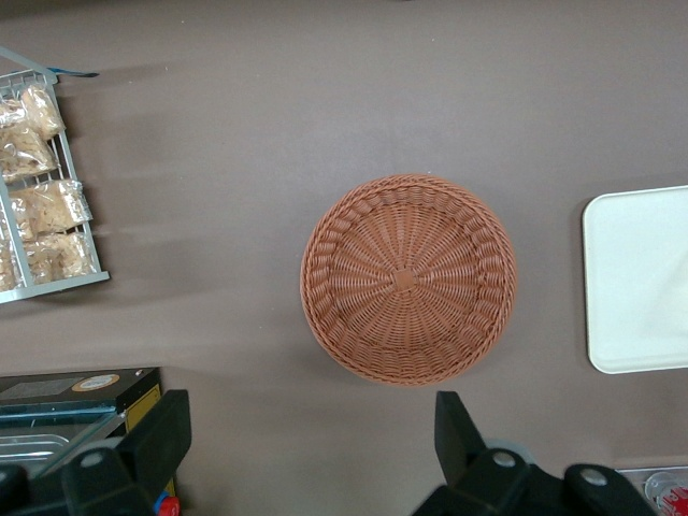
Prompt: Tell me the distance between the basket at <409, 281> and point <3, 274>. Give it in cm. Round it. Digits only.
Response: 56

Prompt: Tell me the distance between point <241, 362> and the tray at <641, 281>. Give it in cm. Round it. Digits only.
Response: 61

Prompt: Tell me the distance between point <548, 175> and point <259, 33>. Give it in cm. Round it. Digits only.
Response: 46

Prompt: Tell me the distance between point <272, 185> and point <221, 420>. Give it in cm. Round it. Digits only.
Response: 38

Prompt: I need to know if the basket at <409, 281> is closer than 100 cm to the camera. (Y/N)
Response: Y.

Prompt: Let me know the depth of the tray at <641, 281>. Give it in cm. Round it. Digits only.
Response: 60

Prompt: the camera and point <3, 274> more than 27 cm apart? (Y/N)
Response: Y.

